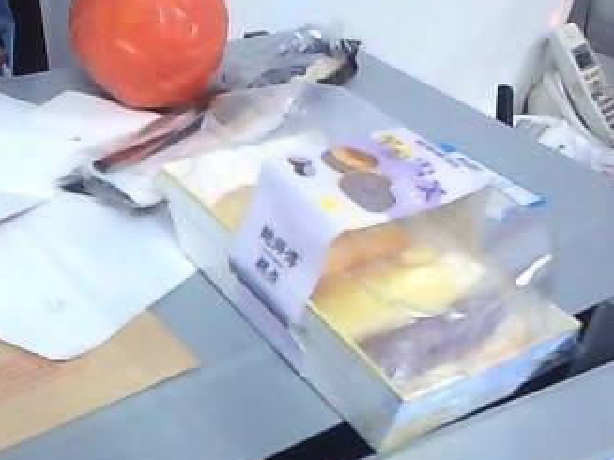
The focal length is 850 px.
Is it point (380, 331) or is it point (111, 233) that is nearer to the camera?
point (380, 331)

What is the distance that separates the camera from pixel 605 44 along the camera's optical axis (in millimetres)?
1249

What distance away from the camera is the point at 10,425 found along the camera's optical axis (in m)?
0.241

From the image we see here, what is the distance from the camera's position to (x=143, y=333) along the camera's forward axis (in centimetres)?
28.5

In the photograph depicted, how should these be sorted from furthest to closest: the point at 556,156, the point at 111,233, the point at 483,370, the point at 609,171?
the point at 609,171 > the point at 556,156 > the point at 111,233 > the point at 483,370

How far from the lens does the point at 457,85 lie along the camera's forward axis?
99.3 centimetres

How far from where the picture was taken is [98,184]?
351mm

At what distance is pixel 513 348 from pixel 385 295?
0.040m

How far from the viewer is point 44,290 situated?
29.4 cm

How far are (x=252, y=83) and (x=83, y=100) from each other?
0.086 metres

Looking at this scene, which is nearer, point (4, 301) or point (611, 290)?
point (4, 301)

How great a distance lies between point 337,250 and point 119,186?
0.441ft

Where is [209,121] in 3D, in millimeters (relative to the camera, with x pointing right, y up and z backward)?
(-47, 52, -413)

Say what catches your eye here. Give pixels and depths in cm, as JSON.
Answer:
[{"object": "orange ball", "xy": [145, 23], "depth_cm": 39.4}]

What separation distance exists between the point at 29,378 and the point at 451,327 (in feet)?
0.428

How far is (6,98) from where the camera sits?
418 mm

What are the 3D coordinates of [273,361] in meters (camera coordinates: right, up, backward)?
(-0.011, -0.044, -0.286)

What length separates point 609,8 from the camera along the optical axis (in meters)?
1.243
